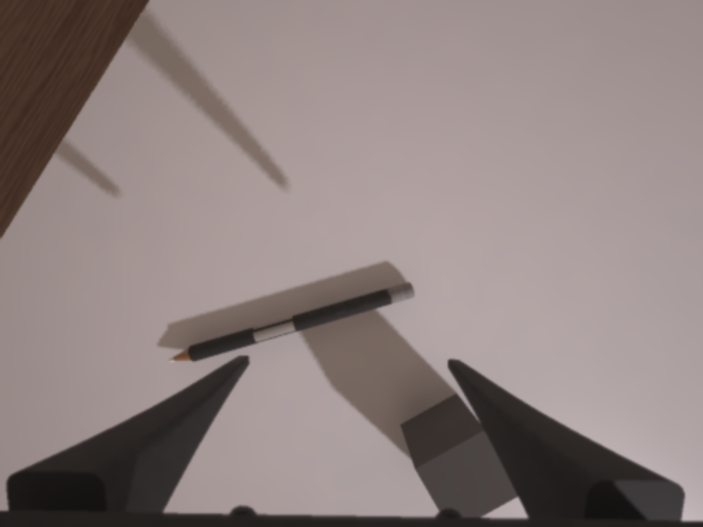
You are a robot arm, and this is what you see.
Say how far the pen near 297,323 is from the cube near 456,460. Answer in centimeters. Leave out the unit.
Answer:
10.4
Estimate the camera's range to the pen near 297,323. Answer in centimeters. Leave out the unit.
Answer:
18.5
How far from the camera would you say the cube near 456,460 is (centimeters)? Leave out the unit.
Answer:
16.3
